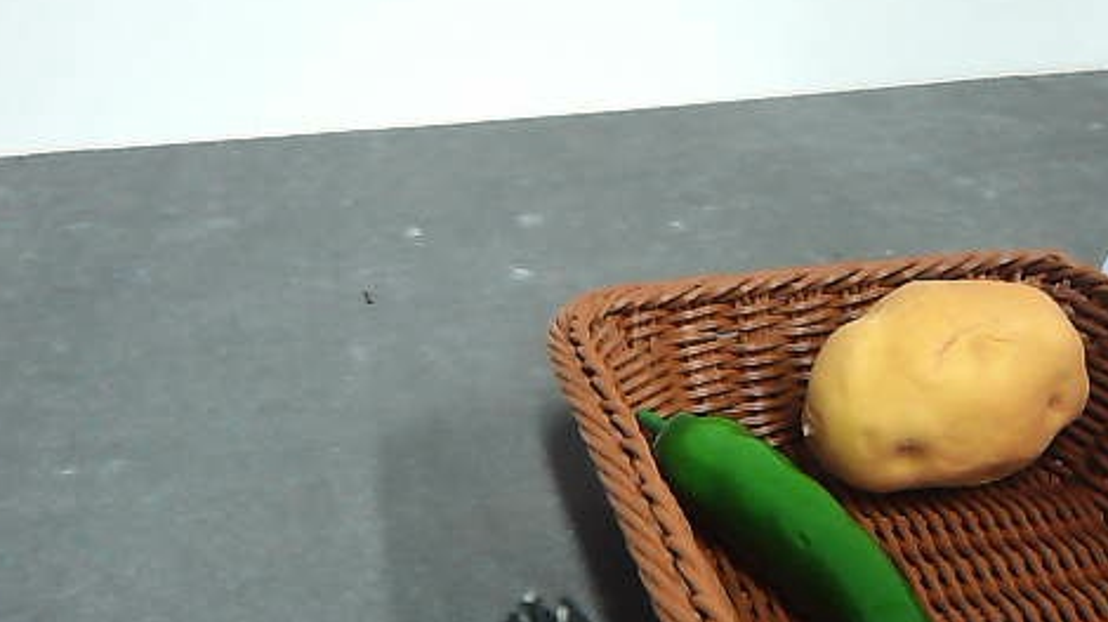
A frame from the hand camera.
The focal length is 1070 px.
Question: Cutting a strip off one side of this photo to lose the green pepper at pixel (746,493) but keep the potato, which side should I cut, right or left? Answer in JSON.
Answer: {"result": "left"}

Question: A point one quarter of the way from the green pepper at pixel (746,493) toward the potato lies on which side of the green pepper at pixel (746,493), left or right? Answer in JSON.
Answer: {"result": "right"}

Question: For the shortest reach from an image edge to the wicker basket at pixel (1102,587), should the arm enter from the left or right edge? Answer in JSON.
Answer: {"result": "right"}

Question: To centre the wicker basket at pixel (1102,587) in the photo, should the camera be panned left or right? Answer in JSON.
Answer: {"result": "right"}

